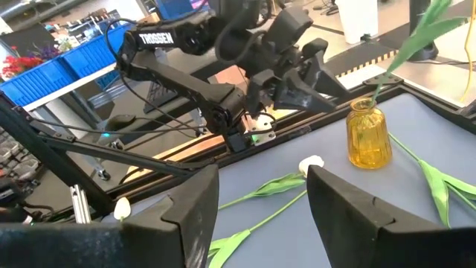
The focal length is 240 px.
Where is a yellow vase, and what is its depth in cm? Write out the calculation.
Location: (367, 133)
Endpoints: (366, 98), (371, 168)
Span in pixels = √((371 − 366)² + (168 − 98)²) = 70 px
True span ≈ 11.2 cm
Distance from the camera = focal length × true span ÷ span in pixels = 240 × 11.2 ÷ 70 = 38.4 cm
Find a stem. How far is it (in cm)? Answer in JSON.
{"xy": [268, 219], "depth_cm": 39.0}
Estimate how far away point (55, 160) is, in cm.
48.9
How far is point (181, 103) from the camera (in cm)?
84.6
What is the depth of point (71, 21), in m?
3.620
